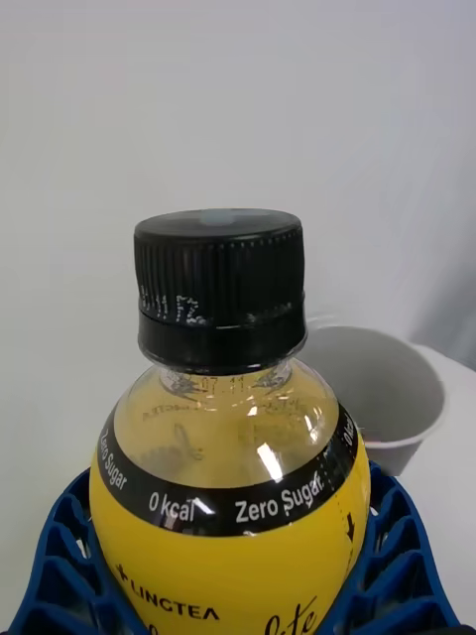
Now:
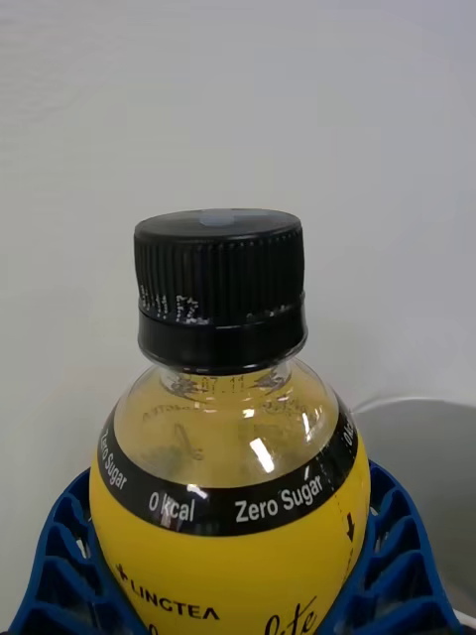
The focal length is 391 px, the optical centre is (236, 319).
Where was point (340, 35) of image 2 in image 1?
[297, 84]
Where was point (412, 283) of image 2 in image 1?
[342, 244]
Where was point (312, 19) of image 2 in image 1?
[278, 77]
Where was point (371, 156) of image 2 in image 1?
[315, 160]
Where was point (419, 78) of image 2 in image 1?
[354, 104]
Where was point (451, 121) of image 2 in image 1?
[377, 130]
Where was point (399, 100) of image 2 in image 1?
[337, 121]
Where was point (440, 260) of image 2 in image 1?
[365, 227]
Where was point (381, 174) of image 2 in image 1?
[322, 171]
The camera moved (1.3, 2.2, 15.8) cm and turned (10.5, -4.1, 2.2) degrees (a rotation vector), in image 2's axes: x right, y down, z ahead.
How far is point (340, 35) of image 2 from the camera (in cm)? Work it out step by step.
Same point in image 1: (297, 84)
Lens distortion: small
Corrected for the turn = (297, 84) rotated by (-10.5, 4.1, -2.2) degrees = (312, 168)
Parallax in y = 168 - 35 = 133 px
Pixels from centre = 168 - 319 = -151 px
Depth = (focal length * move down - pixels from centre * move ahead) / parallax = (391 * 2.2 - (-151) * 15.8) / 133 = (860.2 - (-2385.8)) / 133 = 3246 / 133 = 24.4 cm
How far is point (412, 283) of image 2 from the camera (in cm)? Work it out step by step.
Same point in image 1: (342, 244)
Lens distortion: small
Corrected for the turn = (342, 244) rotated by (-10.5, 4.1, -2.2) degrees = (369, 311)
Parallax in x = 369 - 412 = -43 px
Pixels from centre = 369 - 236 = 133 px
Depth = (focal length * move right - pixels from centre * move ahead) / parallax = (391 * 1.3 - 133 * 15.8) / (-43) = (508.3 - 2101.4) / (-43) = -1593.1 / (-43) = 37.0 cm
